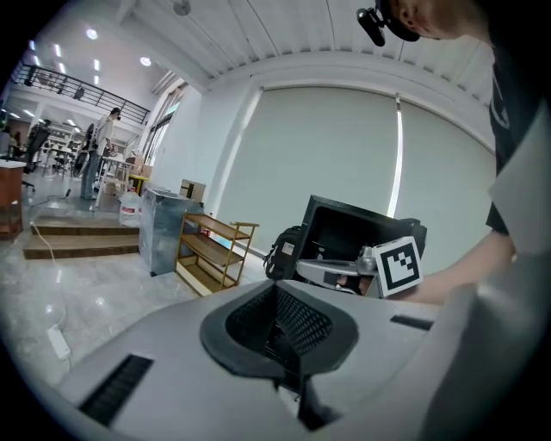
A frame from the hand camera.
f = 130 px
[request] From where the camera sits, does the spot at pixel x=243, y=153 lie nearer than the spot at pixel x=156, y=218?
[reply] no
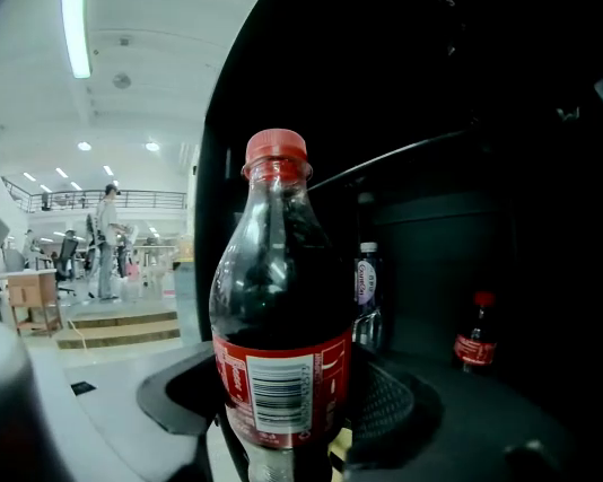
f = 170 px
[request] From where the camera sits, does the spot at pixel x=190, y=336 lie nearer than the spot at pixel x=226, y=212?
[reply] no
